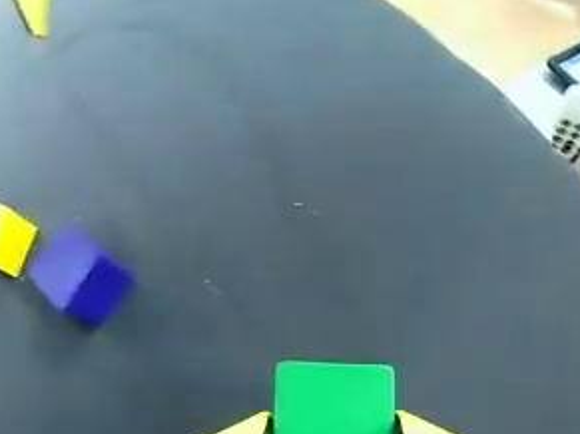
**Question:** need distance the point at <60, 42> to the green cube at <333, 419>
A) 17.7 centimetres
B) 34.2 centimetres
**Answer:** B) 34.2 centimetres

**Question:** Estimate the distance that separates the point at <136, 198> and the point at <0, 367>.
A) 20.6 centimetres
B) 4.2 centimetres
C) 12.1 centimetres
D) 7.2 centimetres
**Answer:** C) 12.1 centimetres

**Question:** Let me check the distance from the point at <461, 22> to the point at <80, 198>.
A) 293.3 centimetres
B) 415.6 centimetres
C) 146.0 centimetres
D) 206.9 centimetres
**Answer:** C) 146.0 centimetres

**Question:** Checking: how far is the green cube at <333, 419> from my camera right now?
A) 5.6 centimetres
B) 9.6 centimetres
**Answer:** B) 9.6 centimetres

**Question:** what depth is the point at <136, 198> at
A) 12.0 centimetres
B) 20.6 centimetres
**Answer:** B) 20.6 centimetres

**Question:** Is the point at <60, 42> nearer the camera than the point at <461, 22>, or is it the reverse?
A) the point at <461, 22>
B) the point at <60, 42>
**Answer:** B) the point at <60, 42>

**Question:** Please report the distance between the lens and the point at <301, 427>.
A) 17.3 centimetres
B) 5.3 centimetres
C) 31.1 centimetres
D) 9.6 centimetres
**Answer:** D) 9.6 centimetres

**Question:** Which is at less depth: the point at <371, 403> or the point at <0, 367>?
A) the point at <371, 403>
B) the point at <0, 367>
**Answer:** A) the point at <371, 403>

